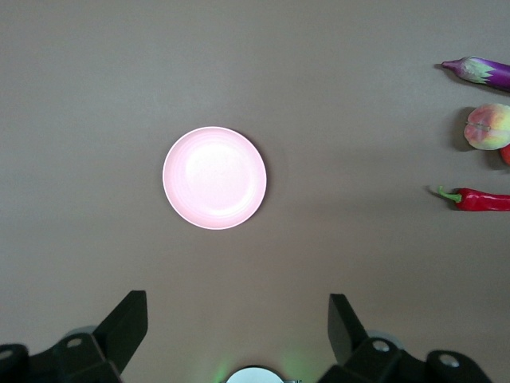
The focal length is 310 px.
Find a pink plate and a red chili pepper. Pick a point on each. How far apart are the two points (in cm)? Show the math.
Pink plate: at (215, 179), depth ~ 60.5 cm
Red chili pepper: at (470, 199), depth ~ 56.8 cm
Gap in the image plane ~ 47.9 cm
Depth gap = 60.5 - 56.8 = 3.7 cm
Straight-line distance = sqrt(gap in the image plane**2 + depth gap**2) = sqrt(47.9**2 + 3.7**2) = 48.0 cm
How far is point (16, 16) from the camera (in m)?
0.56
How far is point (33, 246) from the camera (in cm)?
66.2
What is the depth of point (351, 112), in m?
0.57
